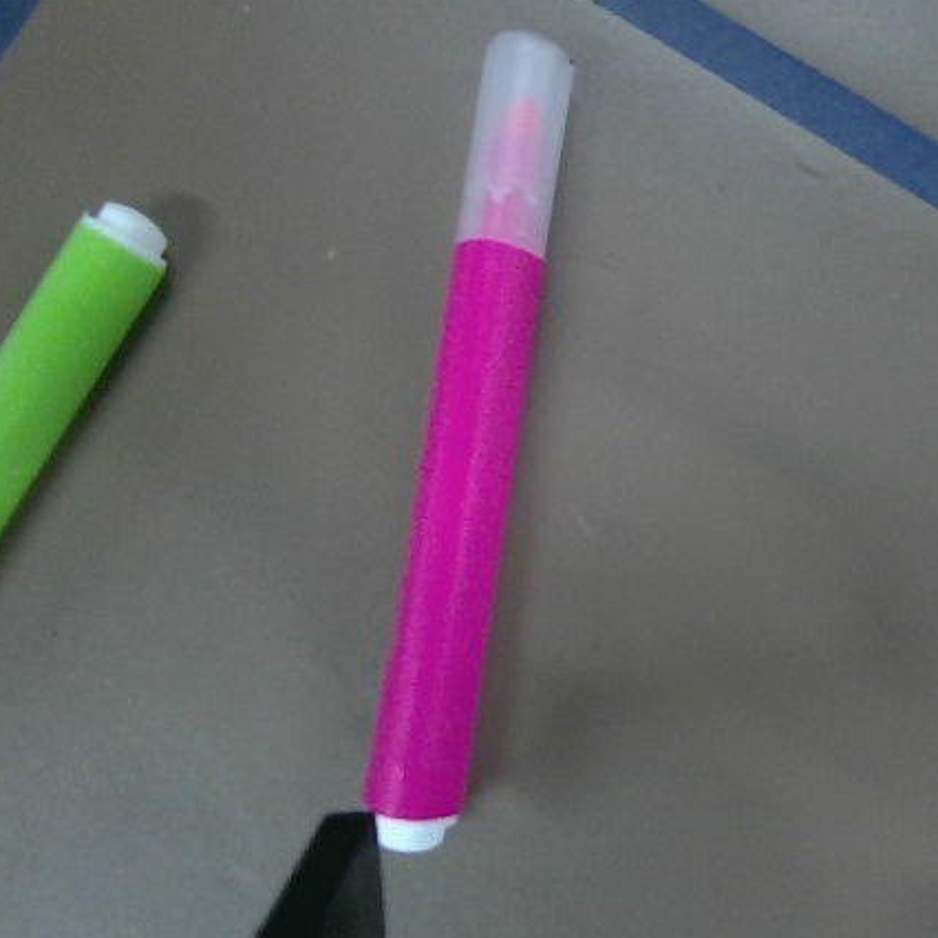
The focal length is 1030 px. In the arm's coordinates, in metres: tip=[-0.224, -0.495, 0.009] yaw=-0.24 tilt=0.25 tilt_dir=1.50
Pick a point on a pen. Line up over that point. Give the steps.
Pen: pixel (466, 550)
Spot straight below the gripper: (683, 820)
Gap right in the image ~ -0.033 m
Gap up in the image ~ 0.044 m
Image right, in the arm's axes = (cos(yaw), sin(yaw)) = (cos(-0.24), sin(-0.24)) = (0.971, -0.238)
Image up, in the arm's axes = (-sin(yaw), cos(yaw)) = (0.238, 0.971)
Move = gap right * image right + gap up * image up = -0.033 * (0.971, -0.238) + 0.044 * (0.238, 0.971) = (-0.022, 0.051) m
Goal = tip + move = (-0.224, -0.495) + (-0.022, 0.051) = (-0.246, -0.444) m
Distance to move = sqrt((-0.022)**2 + 0.051**2) = 0.056 m
Lined up already (within 0.02 m)? 0.056 >= 0.02, so no
